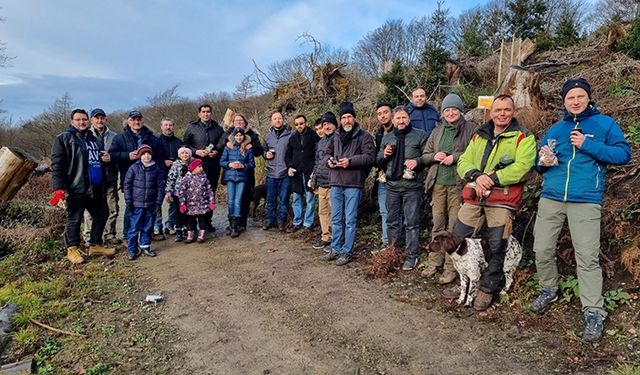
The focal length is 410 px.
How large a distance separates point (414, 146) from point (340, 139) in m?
1.08

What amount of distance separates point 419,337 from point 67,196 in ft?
16.9

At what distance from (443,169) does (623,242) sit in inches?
76.9

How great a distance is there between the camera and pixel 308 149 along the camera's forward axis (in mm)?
7074

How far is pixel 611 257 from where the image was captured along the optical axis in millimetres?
4242

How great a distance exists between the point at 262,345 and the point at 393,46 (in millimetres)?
32637

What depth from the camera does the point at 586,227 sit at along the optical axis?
11.5 feet

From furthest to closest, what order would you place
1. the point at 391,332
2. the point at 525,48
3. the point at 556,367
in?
1. the point at 525,48
2. the point at 391,332
3. the point at 556,367

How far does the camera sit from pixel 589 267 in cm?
354

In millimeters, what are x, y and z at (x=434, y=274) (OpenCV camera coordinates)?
(1408, 1070, 5020)

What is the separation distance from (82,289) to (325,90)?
10.6 m

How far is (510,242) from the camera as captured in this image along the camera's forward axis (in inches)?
162

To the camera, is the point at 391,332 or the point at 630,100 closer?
the point at 391,332

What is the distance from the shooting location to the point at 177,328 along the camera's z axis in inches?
161

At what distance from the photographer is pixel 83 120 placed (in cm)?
608

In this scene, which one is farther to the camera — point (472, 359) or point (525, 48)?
point (525, 48)

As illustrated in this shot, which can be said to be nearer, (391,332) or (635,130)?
(391,332)

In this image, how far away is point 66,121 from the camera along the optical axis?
24953mm

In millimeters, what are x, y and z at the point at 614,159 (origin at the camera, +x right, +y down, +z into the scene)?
(2431, -231, 3369)

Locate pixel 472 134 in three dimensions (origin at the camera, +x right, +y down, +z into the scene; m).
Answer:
(1.76, -0.61, 4.71)

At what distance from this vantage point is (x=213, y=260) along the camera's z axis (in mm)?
6074

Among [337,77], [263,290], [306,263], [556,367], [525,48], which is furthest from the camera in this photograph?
[337,77]

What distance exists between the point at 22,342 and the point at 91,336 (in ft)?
2.09
